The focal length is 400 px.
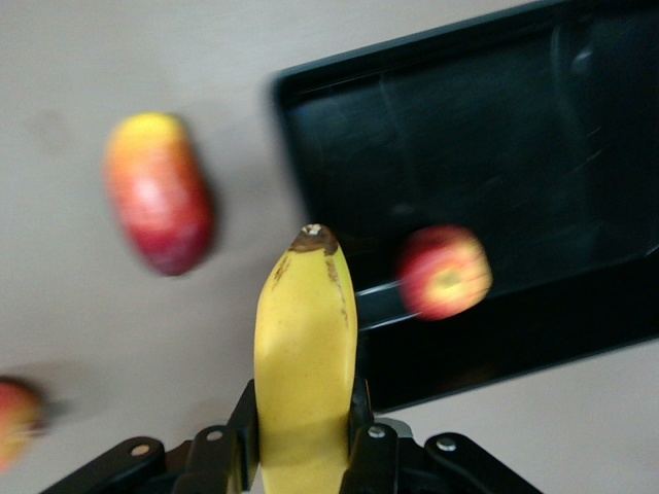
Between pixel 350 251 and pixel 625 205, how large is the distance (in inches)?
10.01

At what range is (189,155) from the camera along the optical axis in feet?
0.995

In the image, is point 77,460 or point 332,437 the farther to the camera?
point 77,460

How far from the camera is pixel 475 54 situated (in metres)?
0.308

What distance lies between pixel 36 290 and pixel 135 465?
32.1 cm

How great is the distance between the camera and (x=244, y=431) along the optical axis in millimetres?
124

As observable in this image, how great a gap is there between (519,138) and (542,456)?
0.370 metres

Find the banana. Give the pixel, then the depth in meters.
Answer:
(305, 361), 0.131 meters

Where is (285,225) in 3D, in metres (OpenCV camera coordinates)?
(-0.040, -0.022, 0.344)

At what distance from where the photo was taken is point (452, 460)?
0.101m

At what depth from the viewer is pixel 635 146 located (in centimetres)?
34.1

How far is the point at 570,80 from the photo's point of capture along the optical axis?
1.046 ft

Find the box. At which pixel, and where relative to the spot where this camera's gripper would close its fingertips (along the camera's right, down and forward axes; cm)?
(340,143), offset (1.6, -15.0, 15.9)

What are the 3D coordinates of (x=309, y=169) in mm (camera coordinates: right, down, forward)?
(-19, -68, 329)

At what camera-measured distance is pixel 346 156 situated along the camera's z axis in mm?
328

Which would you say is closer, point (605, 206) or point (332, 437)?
point (332, 437)

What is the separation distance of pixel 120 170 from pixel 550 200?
34.9 cm

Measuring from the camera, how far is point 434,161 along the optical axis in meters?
0.334

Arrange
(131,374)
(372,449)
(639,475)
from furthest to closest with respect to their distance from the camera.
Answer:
(639,475) → (131,374) → (372,449)
